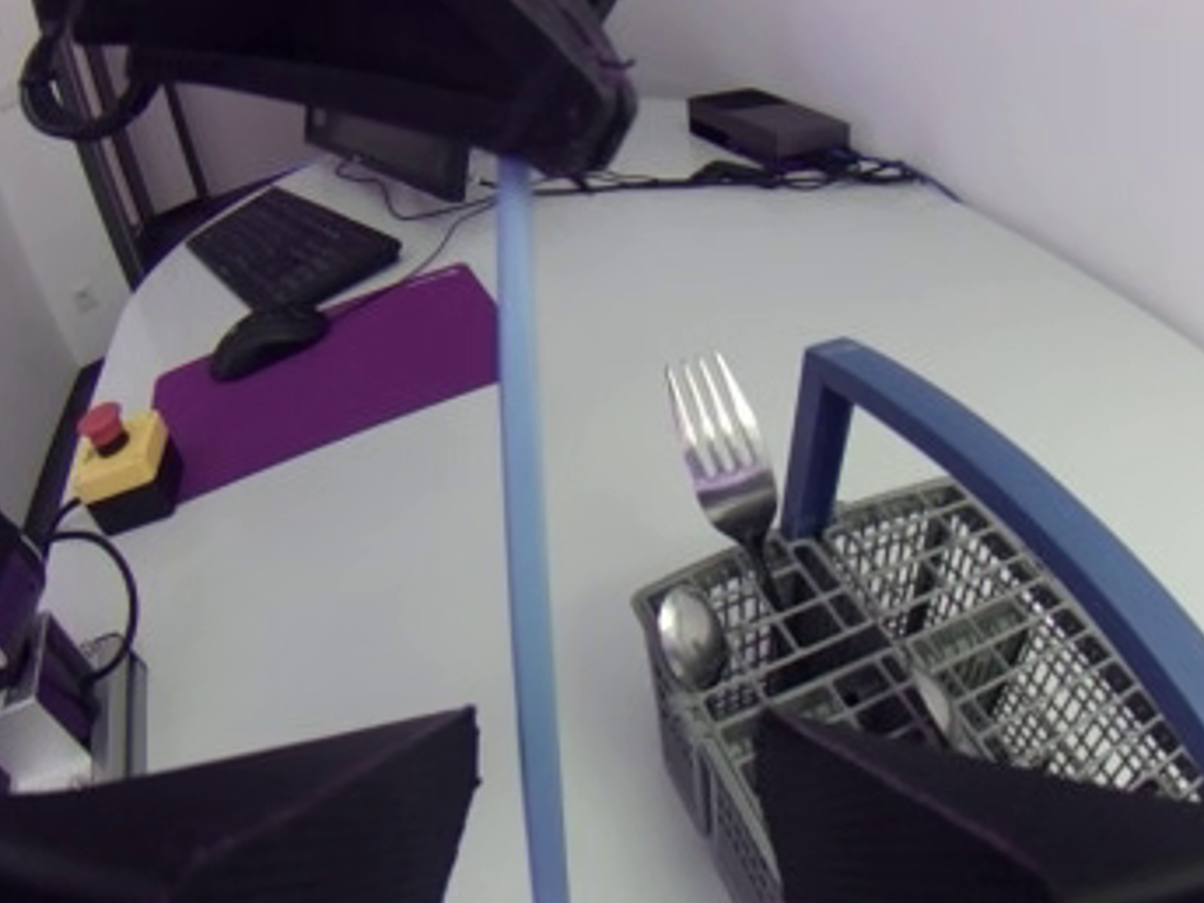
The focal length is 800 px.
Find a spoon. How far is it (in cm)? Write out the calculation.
Position in the image: (694, 645)
Endpoints: (675, 590), (706, 683)
Apparent size = sqrt((706 - 675)**2 + (683 - 590)**2) = 98 px
True size ~ 3.2 cm
Distance from the camera = focal length * true size / apparent size = 800 * 3.2 / 98 = 26.1 cm
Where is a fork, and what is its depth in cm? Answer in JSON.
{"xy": [722, 453], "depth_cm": 26.6}
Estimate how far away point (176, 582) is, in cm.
49.4
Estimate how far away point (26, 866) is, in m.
0.040
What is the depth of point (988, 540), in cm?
29.5
